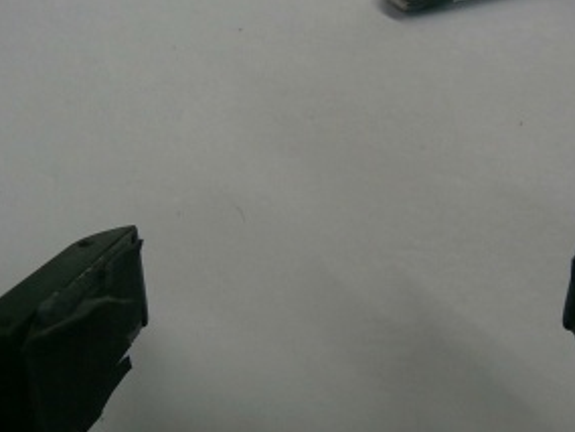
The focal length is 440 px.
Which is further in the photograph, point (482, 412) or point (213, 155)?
point (213, 155)

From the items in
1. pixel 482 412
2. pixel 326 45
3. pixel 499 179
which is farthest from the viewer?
pixel 326 45

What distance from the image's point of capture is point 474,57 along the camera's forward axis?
163mm

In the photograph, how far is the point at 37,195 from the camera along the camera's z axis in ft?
0.515

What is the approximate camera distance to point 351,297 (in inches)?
5.29

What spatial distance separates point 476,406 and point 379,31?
0.449 ft

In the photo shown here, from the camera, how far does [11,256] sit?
14.9 centimetres

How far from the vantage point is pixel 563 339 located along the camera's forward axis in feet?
0.409

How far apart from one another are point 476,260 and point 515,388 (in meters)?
0.038

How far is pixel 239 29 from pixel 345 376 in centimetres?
13.6

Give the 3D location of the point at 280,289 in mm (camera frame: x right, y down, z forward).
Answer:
(-2, 23, 137)

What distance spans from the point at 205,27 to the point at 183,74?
0.024m

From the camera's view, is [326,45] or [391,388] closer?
[391,388]

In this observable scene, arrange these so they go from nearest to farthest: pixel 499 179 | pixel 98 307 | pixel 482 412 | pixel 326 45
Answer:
1. pixel 98 307
2. pixel 482 412
3. pixel 499 179
4. pixel 326 45

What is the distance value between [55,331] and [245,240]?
0.274ft

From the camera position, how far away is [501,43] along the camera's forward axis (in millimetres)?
165

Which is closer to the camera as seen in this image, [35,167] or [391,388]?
[391,388]

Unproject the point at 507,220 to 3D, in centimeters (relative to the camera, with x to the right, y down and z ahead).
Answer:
(7.2, 0.1, 13.9)

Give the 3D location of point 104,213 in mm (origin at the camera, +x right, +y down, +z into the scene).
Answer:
(-62, -1, 152)

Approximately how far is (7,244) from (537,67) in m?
0.198

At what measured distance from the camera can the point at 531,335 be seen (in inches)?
4.95

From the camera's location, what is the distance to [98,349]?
7.3cm

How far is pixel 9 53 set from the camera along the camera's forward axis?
18.2 centimetres
